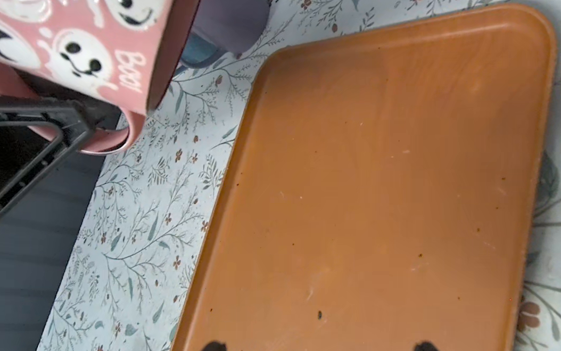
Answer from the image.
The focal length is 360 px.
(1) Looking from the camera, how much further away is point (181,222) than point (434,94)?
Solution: 21 cm
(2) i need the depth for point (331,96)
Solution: 30 cm
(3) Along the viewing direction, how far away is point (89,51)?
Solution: 12 cm
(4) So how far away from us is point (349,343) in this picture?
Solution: 22 cm
